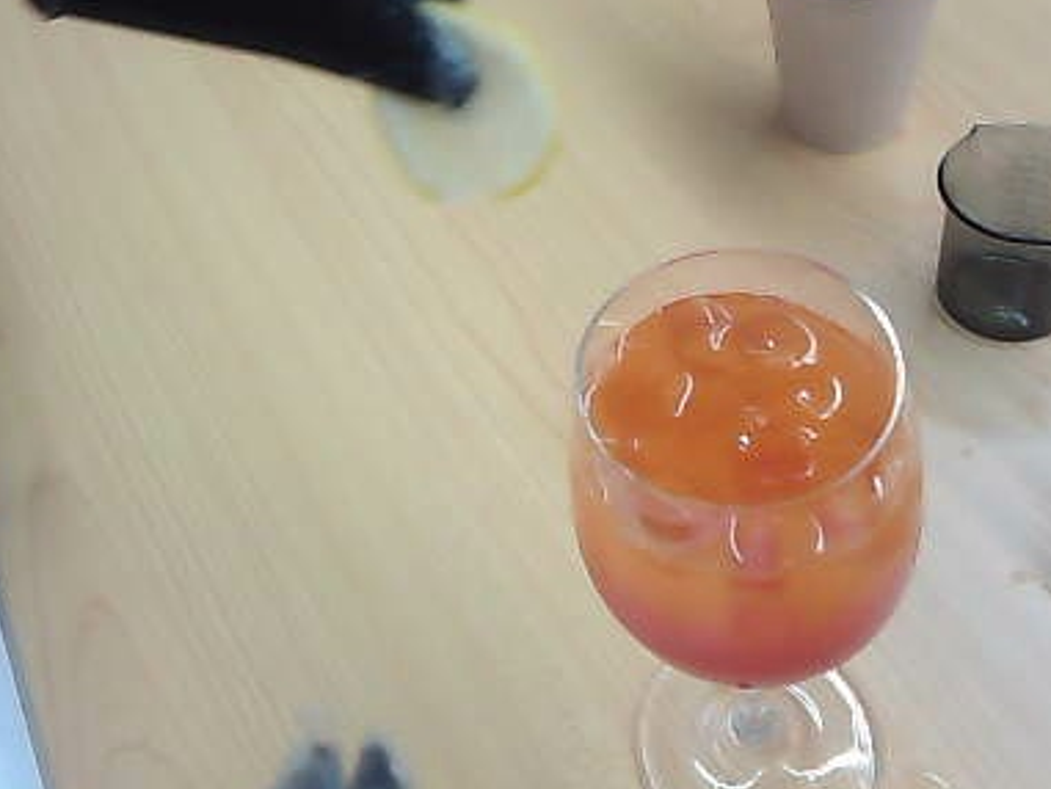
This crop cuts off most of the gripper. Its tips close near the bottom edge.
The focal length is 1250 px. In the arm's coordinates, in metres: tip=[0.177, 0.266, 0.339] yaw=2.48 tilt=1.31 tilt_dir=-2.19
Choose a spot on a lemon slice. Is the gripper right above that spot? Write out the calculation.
Lemon slice: pixel (478, 131)
Where the gripper would land: below the image
Error right in the image ≈ -0.003 m
Error up in the image ≈ 0.155 m
Image right, in the arm's axes = (cos(yaw), sin(yaw)) = (cos(2.48), sin(2.48)) = (-0.789, 0.614)
Image up, in the arm's axes = (-sin(yaw), cos(yaw)) = (-0.614, -0.789)
Move = error right × image right + error up × image up = -0.003 × (-0.789, 0.614) + 0.155 × (-0.614, -0.789) = (-0.093, -0.124) m
Target = tip + move = (0.177, 0.266) + (-0.093, -0.124) = (0.084, 0.142) m
Length of the move = √((-0.093)² + (-0.124)²) = 0.155 m
Lined up (within 0.02 m)? 0.155 ≥ 0.02, so no
